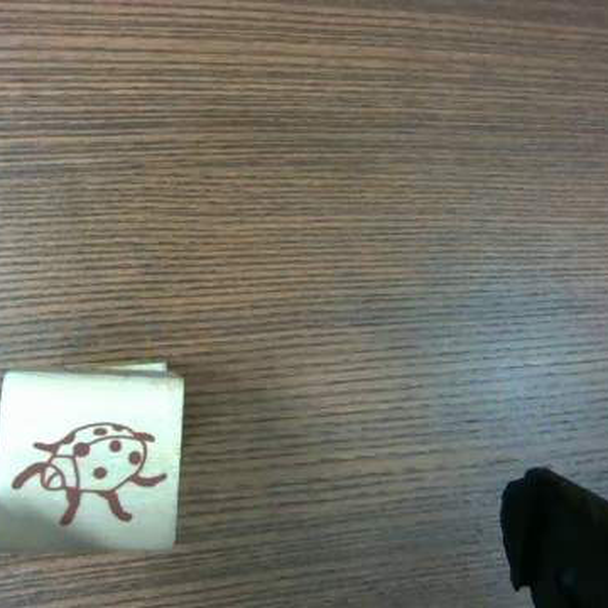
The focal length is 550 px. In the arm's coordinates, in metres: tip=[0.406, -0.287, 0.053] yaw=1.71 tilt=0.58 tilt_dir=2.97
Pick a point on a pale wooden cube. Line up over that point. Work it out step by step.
Pale wooden cube: pixel (90, 416)
Spot straight below the gripper: (207, 443)
Offset right in the picture ≈ -0.027 m
Offset up in the picture ≈ 0.014 m
Picture right, in the arm's axes = (cos(yaw), sin(yaw)) = (cos(1.71), sin(1.71)) = (-0.139, 0.990)
Picture up, in the arm's axes = (-sin(yaw), cos(yaw)) = (-0.990, -0.139)
Move = offset right × picture right + offset up × picture up = -0.027 × (-0.139, 0.990) + 0.014 × (-0.990, -0.139) = (-0.010, -0.029) m
New position = tip + move = (0.406, -0.287) + (-0.010, -0.029) = (0.396, -0.316) m
Distance to move = √((-0.010)² + (-0.029)²) = 0.031 m
Lined up to begin with (within 0.02 m)? 0.031 ≥ 0.02, so no
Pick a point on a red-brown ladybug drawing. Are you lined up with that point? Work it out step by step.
Red-brown ladybug drawing: pixel (97, 458)
Spot straight below the gripper: (207, 443)
Offset right in the picture ≈ -0.026 m
Offset up in the picture ≈ 0.007 m (measured parallel to the ground, though from here the point appears below the landing spot)
Picture right, in the arm's axes = (cos(yaw), sin(yaw)) = (cos(1.71), sin(1.71)) = (-0.139, 0.990)
Picture up, in the arm's axes = (-sin(yaw), cos(yaw)) = (-0.990, -0.139)
Move = offset right × picture right + offset up × picture up = -0.026 × (-0.139, 0.990) + 0.007 × (-0.990, -0.139) = (-0.003, -0.027) m
New position = tip + move = (0.406, -0.287) + (-0.003, -0.027) = (0.403, -0.314) m
Distance to move = √((-0.003)² + (-0.027)²) = 0.027 m
Lined up (within 0.02 m)? 0.027 ≥ 0.02, so no
